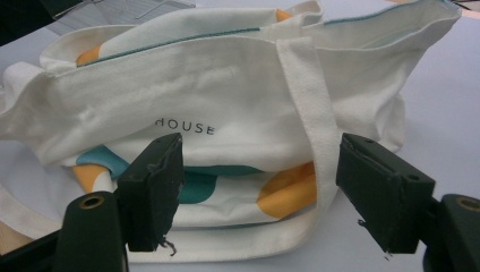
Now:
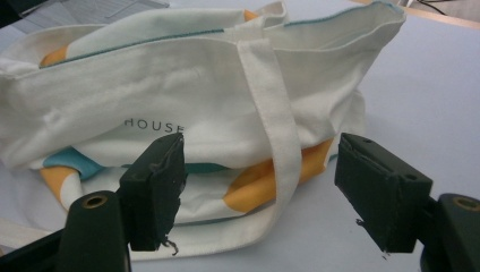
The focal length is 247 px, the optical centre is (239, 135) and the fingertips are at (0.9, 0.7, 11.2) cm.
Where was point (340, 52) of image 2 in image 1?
[385, 51]
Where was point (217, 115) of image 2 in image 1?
[250, 116]
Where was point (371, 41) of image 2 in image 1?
[419, 40]
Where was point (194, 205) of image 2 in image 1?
[226, 209]
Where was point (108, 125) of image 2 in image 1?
[140, 124]
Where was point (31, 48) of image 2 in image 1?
[67, 47]
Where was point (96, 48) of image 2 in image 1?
[129, 47]
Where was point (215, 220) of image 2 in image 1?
[248, 225]
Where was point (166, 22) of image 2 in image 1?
[197, 21]
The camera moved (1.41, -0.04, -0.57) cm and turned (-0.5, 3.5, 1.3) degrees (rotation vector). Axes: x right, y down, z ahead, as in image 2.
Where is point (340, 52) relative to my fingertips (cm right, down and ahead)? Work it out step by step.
In image 1: (385, 51)
Lens distortion: small
Corrected for the turn = (385, 51) rotated by (0.5, -3.5, -1.3) degrees = (364, 48)
Disparity in x = 364 - 340 = 24 px
Pixels from centre = 364 - 239 = 125 px
Depth = (focal length · move right - pixels from centre · move ahead) / disparity = (247 · 1.41 - 125 · (-0.57)) / 24 = (348.27 - (-71.25)) / 24 = 419.52 / 24 = 17.5 cm
Right of the camera = (x - centre x) · depth / focal length = (340 - 239) · 17.5 / 247 = 7.2 cm
Down from the camera = (y - centre y) · depth / focal length = (52 - 135) · 17.5 / 247 = -5.9 cm
From the fingertips = (right, down, depth) - fingertips = (7.2, -5.9, 17.5) - (0.9, 0.7, 11.2) = (6.3, -6.6, 6.3) cm
If I closed now, would that point be between the fingertips? no
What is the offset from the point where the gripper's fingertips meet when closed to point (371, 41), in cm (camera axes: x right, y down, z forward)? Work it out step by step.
In image 1: (419, 40)
Lens distortion: small
Corrected for the turn = (419, 40) rotated by (0.5, -3.5, -1.3) degrees = (395, 38)
Disparity in x = 395 - 371 = 24 px
Pixels from centre = 395 - 239 = 156 px
Depth = (focal length · move right - pixels from centre · move ahead) / disparity = (247 · 1.41 - 156 · (-0.57)) / 24 = (348.27 - (-88.92)) / 24 = 437.19 / 24 = 18.2 cm
Right of the camera = (x - centre x) · depth / focal length = (371 - 239) · 18.2 / 247 = 9.7 cm
Down from the camera = (y - centre y) · depth / focal length = (41 - 135) · 18.2 / 247 = -6.9 cm
From the fingertips = (right, down, depth) - fingertips = (9.7, -6.9, 18.2) - (0.9, 0.7, 11.2) = (8.8, -7.6, 7.0) cm
If I closed now, would that point be between the fingertips? no
